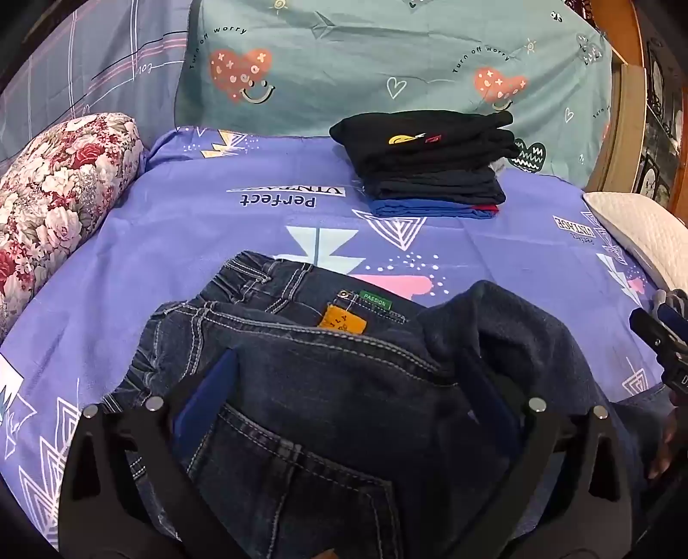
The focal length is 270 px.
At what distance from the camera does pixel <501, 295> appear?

~4.1 in

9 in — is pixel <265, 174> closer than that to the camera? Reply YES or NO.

NO

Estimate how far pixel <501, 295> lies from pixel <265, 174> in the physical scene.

~15.6 in

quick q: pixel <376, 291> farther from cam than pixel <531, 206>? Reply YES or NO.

NO

